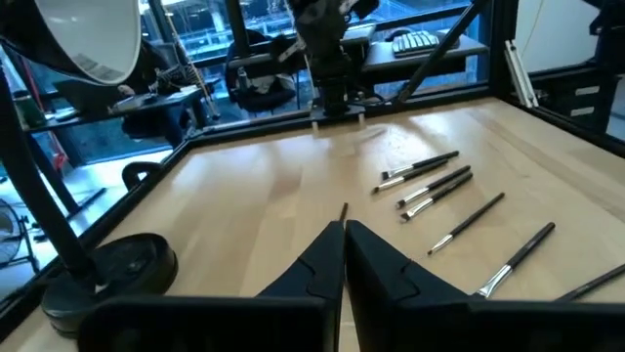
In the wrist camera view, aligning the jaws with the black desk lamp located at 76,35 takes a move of one hundred eighty-eight millimetres to the left and seventy-six millimetres up.
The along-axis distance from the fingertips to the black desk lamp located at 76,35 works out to one hundred fifty-seven millimetres.
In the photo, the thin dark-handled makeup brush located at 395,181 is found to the right of the gripper.
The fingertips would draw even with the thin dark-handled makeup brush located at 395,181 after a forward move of three hundred twenty-two millimetres.
